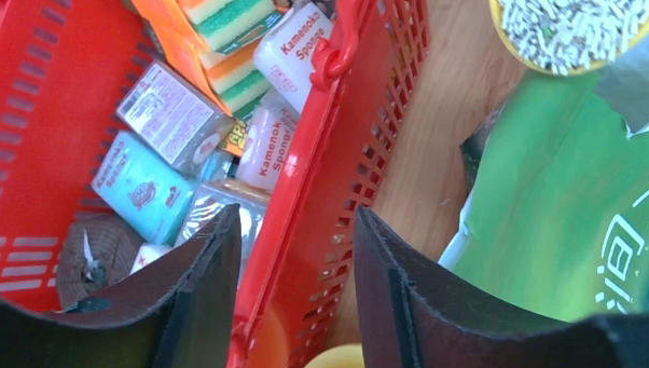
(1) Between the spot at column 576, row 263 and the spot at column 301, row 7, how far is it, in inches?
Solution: 10.5 in
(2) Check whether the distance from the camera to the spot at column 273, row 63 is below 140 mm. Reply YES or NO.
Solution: NO
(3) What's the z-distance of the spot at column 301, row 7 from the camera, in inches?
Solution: 14.2 in
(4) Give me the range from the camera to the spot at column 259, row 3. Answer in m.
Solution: 0.378 m
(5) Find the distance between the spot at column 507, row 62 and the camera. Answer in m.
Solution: 0.432 m
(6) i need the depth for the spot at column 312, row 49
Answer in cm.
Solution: 35.1 cm
